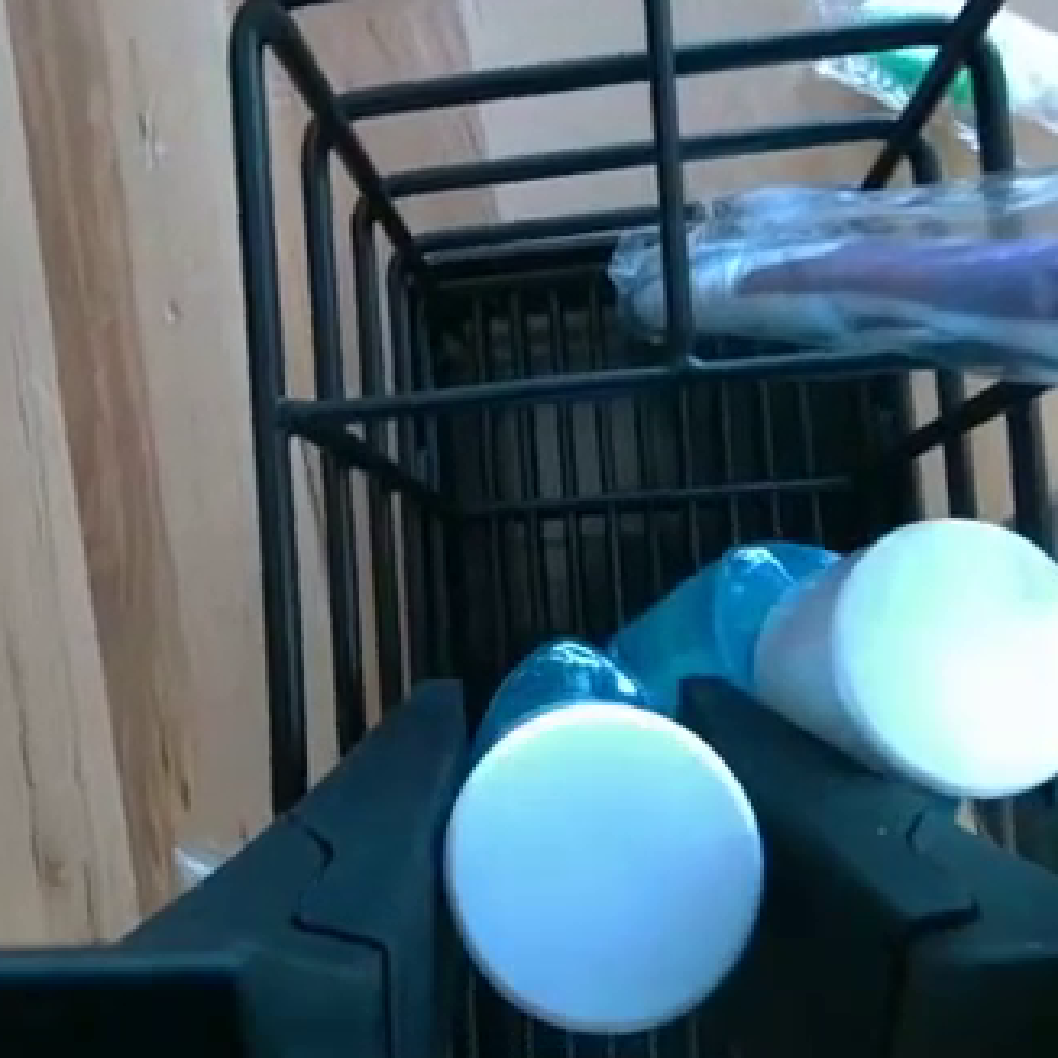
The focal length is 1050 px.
Q: Please work out how wide the white cap @ (603,826) is.
A: 2.1 centimetres
Q: What distance is the white cap @ (603,826) from the camera at?
A: 7.1 centimetres
